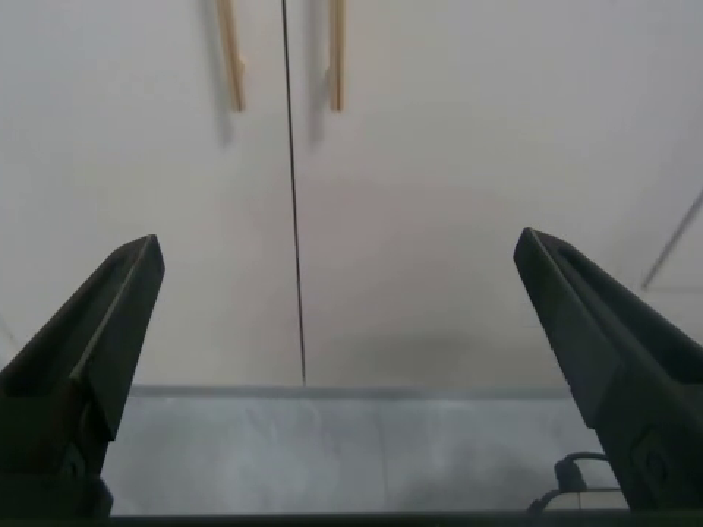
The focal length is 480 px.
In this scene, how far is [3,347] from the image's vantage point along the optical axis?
0.620 m

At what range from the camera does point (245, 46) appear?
0.372 meters

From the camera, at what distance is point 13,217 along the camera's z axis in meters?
0.468

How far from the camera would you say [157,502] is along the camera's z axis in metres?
0.703

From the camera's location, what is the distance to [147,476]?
73.1cm

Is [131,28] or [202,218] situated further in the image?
[202,218]

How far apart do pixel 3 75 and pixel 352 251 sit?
14.32 inches

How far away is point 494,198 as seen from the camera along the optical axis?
49.8 cm

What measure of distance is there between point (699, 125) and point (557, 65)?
0.156 m

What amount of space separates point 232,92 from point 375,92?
0.396ft

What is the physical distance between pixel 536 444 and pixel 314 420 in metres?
0.372

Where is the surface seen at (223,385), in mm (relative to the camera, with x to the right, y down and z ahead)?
(-201, 191, 722)

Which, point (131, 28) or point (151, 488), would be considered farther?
point (151, 488)

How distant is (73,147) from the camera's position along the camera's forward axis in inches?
16.47

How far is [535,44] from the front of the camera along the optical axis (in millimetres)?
390

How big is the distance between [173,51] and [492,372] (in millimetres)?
604

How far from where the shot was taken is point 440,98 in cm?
41.7

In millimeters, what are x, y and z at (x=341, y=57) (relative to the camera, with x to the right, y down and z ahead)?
(-9, -160, 373)

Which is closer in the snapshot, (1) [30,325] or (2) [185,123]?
(2) [185,123]

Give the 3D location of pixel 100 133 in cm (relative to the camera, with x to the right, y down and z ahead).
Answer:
(-22.8, -11.8, 41.2)

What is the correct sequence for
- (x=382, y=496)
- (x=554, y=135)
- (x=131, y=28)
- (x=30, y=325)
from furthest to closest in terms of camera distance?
(x=382, y=496), (x=30, y=325), (x=554, y=135), (x=131, y=28)

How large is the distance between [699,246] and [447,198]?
30.6 centimetres

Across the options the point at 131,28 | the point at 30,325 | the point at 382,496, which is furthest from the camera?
the point at 382,496
